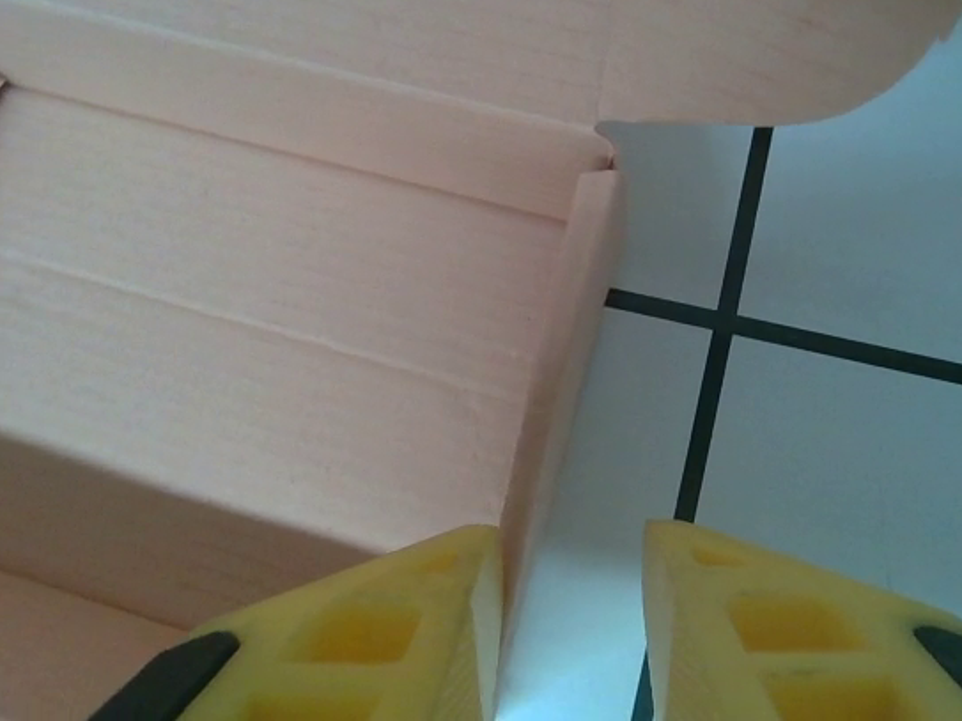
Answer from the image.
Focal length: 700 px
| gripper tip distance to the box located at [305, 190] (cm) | 10.2 |
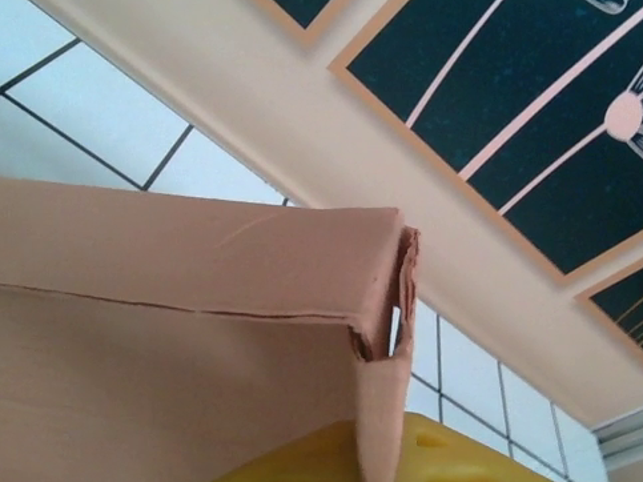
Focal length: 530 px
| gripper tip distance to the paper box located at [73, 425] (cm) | 9.3 |
